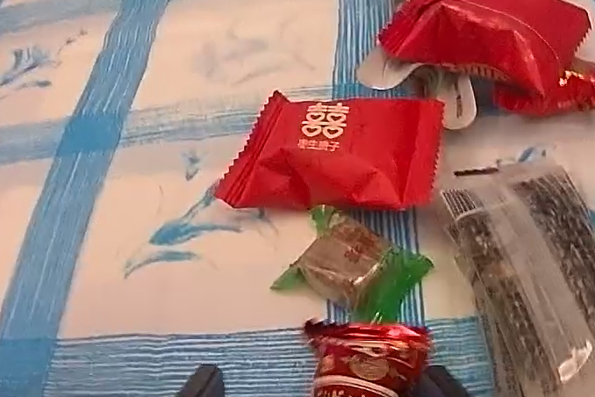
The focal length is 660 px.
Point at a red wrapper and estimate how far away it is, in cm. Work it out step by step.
Location: (309, 153)
Edges: (243, 149), (437, 159)
Size in pixels = √((437 − 243)² + (159 − 149)²) = 194 px
Actual size ≈ 6.3 cm
Depth = focal length × actual size / size in pixels = 660 × 6.3 / 194 = 21.4 cm
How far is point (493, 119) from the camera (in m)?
0.234
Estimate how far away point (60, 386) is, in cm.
19.1
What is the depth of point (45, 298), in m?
0.214
